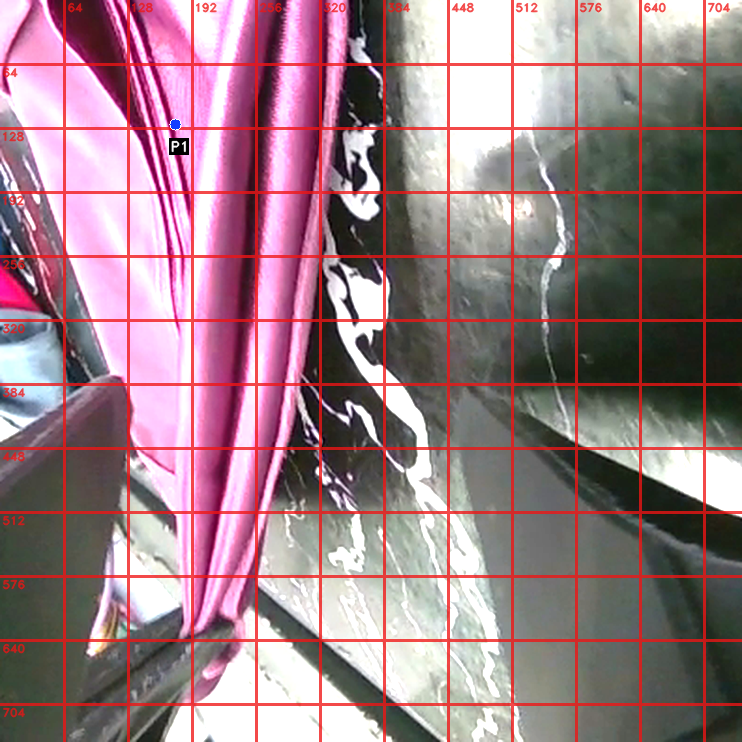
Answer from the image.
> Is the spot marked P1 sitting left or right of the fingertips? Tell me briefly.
Left, that's it.
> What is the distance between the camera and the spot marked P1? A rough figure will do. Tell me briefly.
Somewhere near 193 mm.
